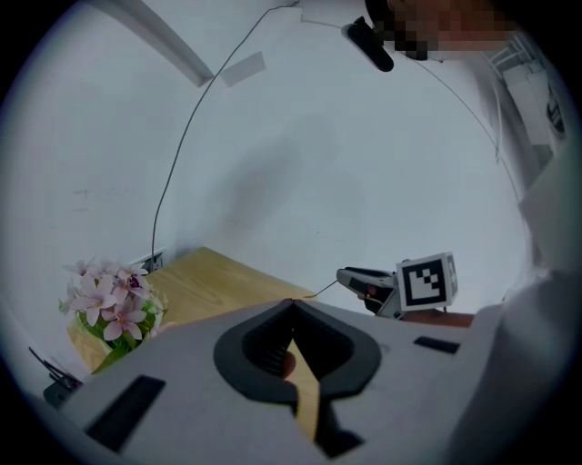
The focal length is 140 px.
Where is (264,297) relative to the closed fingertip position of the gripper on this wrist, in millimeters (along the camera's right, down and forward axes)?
(-110, 191, 370)

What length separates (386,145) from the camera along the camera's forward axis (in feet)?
1.468

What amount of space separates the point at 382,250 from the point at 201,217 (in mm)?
863

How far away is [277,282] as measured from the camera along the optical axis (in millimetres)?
601

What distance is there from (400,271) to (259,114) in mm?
679

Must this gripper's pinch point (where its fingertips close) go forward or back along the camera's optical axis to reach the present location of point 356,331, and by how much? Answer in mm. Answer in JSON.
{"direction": "back", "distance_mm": 50}

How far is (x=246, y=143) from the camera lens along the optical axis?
49.1 centimetres

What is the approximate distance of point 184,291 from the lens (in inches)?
13.41

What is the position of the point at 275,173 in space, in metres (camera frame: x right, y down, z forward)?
(-0.061, -0.233, 0.518)

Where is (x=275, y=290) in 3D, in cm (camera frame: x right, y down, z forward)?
(-6.8, 24.2, 54.5)

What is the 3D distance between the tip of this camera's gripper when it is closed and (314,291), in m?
0.588

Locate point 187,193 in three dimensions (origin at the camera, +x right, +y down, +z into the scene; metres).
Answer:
(-0.476, -0.178, 0.532)

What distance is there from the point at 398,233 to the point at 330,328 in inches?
26.09

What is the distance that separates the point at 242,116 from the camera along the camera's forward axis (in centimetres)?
46.1

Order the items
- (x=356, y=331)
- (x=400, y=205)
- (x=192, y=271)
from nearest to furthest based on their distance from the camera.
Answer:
(x=356, y=331) < (x=192, y=271) < (x=400, y=205)

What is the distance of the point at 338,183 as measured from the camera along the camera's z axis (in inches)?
19.99

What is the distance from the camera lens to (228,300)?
1.309 feet

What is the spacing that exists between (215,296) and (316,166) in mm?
589

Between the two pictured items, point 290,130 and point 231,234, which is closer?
point 290,130

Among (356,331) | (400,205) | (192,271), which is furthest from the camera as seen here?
(400,205)

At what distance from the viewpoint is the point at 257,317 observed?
0.252ft

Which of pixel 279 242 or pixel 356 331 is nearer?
pixel 356 331

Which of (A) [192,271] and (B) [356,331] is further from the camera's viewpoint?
(A) [192,271]

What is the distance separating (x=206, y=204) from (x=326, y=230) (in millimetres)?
552

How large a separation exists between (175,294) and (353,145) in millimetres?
809

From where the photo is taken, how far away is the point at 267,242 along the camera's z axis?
593 millimetres

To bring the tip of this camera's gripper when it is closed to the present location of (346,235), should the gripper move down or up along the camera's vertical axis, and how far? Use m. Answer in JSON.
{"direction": "up", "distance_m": 0.040}
